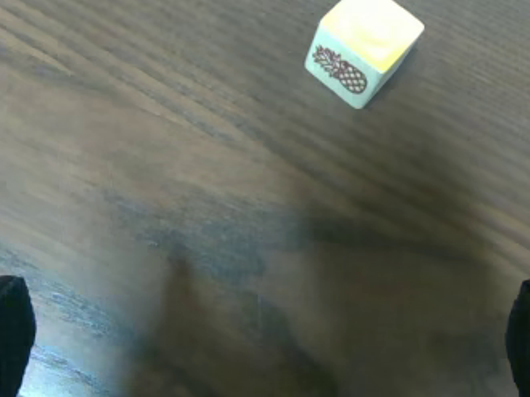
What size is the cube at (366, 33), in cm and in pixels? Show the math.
Physical size ≈ 4.0 cm
Opposite edges: (327, 85), (392, 0)
Size in the image = √((392 - 327)² + (85 - 0)²) = 107 px
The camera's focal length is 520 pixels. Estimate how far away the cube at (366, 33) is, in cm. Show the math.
Depth = focal length · physical size / size in the image = 520 · 4.0 / 107 = 19.4 cm
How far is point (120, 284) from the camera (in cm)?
16.7
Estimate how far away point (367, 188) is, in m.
0.19
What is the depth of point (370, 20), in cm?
18.6
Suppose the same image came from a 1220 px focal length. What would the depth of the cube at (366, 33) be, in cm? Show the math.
Depth = focal length · physical size / size in the image = 1220 · 4.0 / 107 = 45.6 cm
